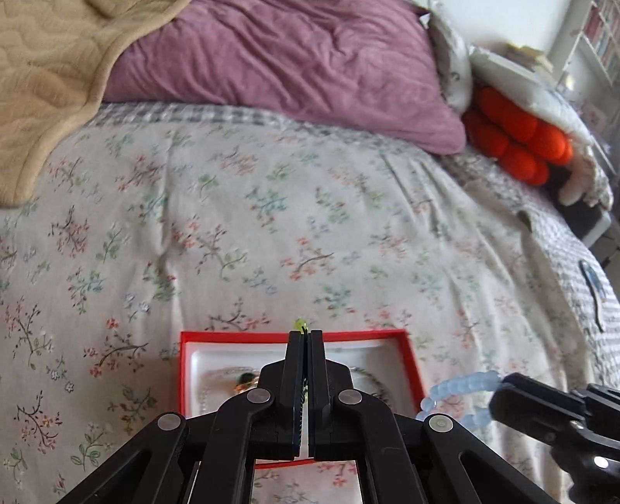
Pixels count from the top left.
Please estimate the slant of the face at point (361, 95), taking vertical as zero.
41 deg.

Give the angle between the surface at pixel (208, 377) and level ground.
8 deg.

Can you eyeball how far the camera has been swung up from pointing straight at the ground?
41 deg.

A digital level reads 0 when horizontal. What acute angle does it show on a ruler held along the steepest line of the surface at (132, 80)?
73 deg.

